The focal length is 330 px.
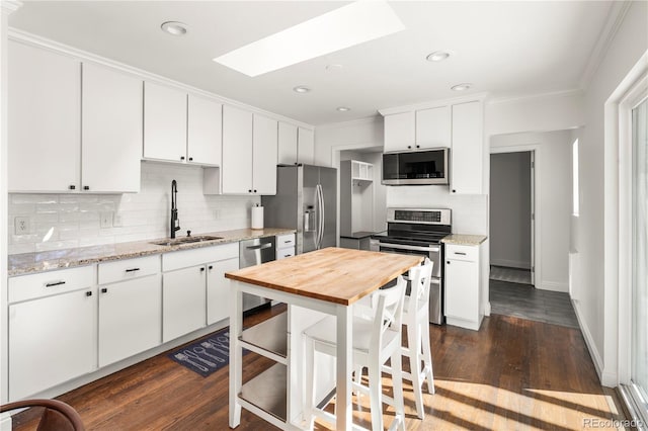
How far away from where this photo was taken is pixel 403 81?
10.5 ft

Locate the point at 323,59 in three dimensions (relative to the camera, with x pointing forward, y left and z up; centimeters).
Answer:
(270, 0, 127)

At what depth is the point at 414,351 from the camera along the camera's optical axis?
6.75 ft

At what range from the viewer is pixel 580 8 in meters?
2.00

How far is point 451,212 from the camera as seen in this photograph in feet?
13.3

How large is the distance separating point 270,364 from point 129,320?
1.16 metres

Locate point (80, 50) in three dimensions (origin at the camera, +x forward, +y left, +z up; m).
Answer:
(2.54, 1.86, 1.26)

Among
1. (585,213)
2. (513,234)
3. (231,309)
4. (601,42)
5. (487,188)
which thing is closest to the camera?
(231,309)

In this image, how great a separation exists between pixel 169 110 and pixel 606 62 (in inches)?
143

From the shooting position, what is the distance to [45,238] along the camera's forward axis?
8.61 ft

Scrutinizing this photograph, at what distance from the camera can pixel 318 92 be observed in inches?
139

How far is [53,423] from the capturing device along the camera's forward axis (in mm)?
822

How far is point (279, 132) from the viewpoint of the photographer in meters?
4.57

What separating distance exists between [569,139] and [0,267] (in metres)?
6.10

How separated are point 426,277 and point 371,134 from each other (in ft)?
9.78

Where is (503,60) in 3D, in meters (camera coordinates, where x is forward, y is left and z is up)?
(2.73, -1.48, 1.28)

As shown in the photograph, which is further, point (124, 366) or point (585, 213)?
point (585, 213)

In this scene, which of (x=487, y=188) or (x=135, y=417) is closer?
(x=135, y=417)

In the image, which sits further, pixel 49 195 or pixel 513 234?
pixel 513 234

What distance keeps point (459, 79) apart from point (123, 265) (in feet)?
10.9

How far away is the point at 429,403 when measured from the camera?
2.20 metres

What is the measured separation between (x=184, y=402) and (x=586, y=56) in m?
3.96

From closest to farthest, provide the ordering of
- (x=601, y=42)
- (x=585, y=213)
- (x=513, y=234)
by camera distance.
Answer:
1. (x=601, y=42)
2. (x=585, y=213)
3. (x=513, y=234)
